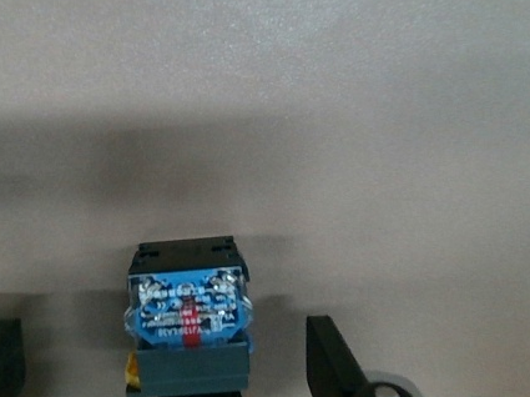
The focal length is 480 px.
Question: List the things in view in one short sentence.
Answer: There is a small block with a blue, white and red face and a black end, a bit of something yellow beside it, and dark parts at the edge of the view.

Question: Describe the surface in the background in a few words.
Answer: A plain, greyish-beige surface

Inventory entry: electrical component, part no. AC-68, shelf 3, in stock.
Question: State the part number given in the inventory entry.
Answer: The part number is AC-68.

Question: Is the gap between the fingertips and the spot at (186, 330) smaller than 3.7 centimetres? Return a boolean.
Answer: true

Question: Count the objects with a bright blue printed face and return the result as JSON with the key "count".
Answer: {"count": 1}

